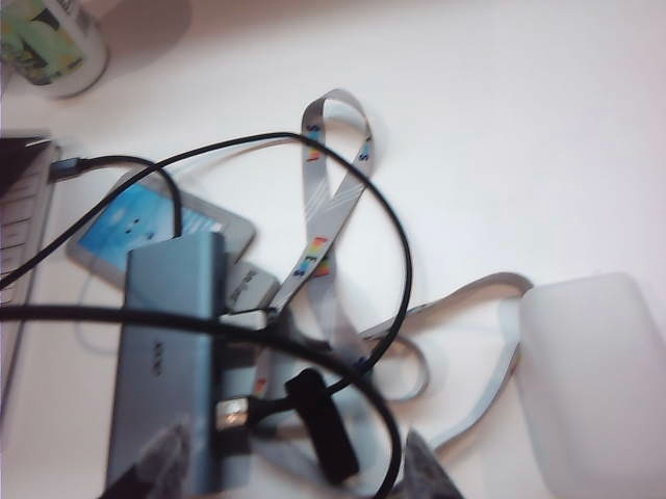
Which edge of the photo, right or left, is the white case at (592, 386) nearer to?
right
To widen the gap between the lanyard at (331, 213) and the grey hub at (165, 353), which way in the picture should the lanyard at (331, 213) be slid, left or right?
right
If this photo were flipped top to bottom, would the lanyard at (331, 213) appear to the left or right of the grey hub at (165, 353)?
right
